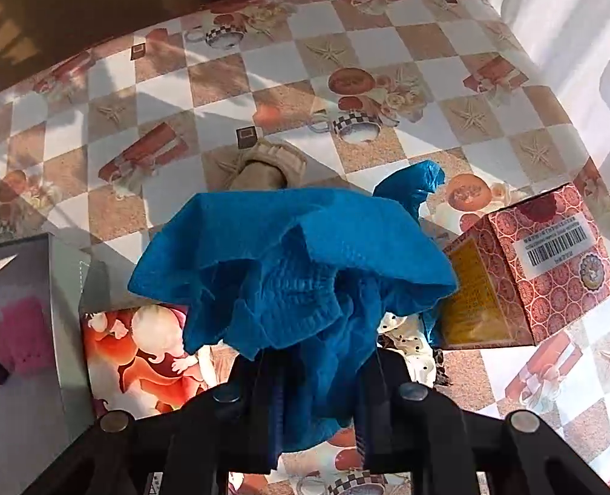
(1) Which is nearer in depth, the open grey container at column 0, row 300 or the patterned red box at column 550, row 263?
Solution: patterned red box
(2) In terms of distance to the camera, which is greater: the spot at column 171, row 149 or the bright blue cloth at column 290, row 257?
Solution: spot at column 171, row 149
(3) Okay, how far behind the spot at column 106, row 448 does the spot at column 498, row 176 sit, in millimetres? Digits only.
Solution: 291
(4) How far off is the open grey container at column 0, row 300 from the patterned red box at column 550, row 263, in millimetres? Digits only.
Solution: 480
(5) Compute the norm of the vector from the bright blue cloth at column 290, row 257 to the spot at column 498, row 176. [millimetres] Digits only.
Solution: 350
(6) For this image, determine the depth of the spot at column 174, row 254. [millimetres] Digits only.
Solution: 85
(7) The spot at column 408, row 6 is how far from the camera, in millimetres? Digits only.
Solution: 414
